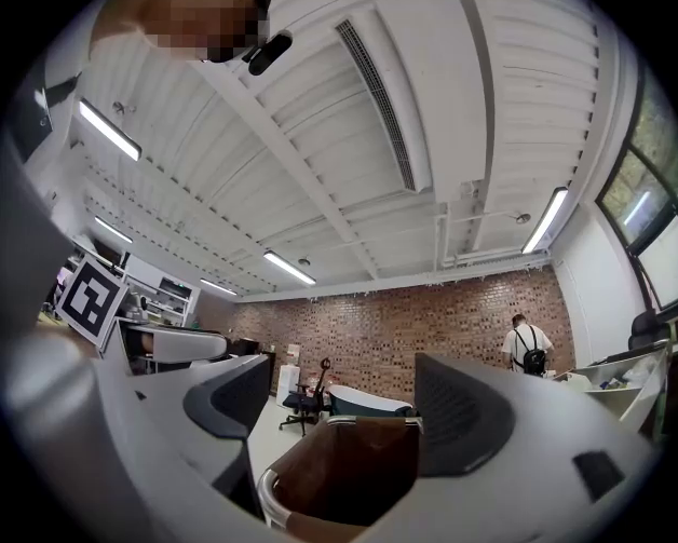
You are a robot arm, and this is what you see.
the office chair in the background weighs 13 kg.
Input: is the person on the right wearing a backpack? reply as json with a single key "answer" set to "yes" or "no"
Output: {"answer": "yes"}
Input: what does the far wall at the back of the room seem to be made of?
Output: it looks like it's made of reddish-brown brick.
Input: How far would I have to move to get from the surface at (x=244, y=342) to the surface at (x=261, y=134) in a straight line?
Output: Around 4.36 m
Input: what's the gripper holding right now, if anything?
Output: nothing that i can see
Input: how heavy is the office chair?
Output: 13 kg
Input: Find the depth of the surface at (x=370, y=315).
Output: Around 3.02 m
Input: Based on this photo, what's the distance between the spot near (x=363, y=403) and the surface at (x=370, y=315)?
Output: Around 1.54 m
